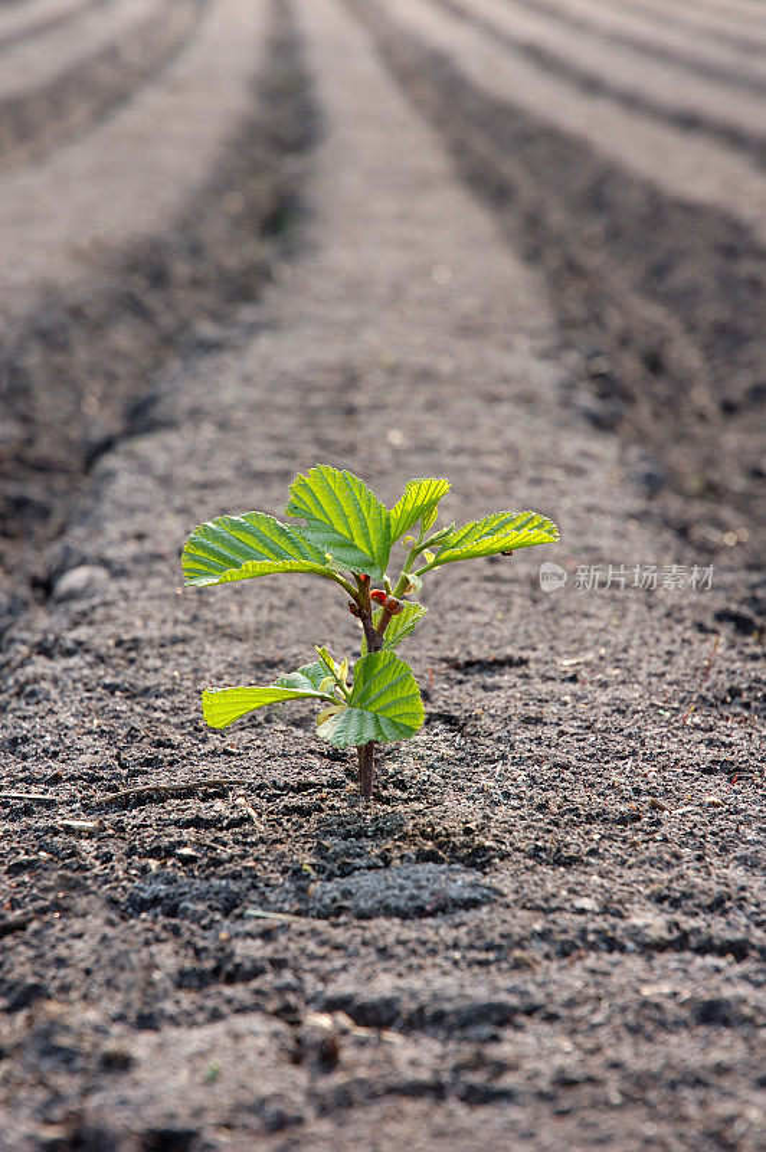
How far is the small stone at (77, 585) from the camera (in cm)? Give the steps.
Opposite edges: (53, 588), (109, 575)
Actual span ≈ 2.6 cm
Span in the image = √((109 − 53)² + (588 − 575)²) = 57 px
Focal length ≈ 5930 px
Distance = focal length × actual span ÷ span in the image = 5930 × 2.6 ÷ 57 = 270.5 cm
